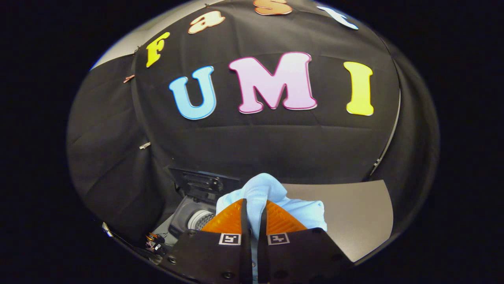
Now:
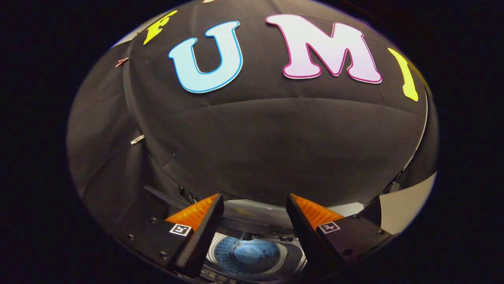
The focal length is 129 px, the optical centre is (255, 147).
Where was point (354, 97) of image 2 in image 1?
[289, 122]
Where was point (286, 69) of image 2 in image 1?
[240, 107]
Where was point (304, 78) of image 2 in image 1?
[251, 113]
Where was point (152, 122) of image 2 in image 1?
[157, 133]
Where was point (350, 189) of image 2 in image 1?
hidden
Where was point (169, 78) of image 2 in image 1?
[171, 105]
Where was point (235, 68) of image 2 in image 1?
[211, 105]
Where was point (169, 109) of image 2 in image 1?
[171, 127]
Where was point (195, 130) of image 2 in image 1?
[189, 142]
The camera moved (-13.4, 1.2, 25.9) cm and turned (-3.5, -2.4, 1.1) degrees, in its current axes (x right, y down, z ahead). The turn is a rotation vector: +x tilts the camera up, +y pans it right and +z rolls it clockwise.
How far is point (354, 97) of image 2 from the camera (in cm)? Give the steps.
Same point in image 1: (289, 122)
Lens distortion: too large to triangulate
Depth by eye ≈ 28.1 cm
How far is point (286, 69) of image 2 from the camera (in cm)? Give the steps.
Same point in image 1: (240, 107)
Lens distortion: too large to triangulate
Depth by eye ≈ 30.0 cm
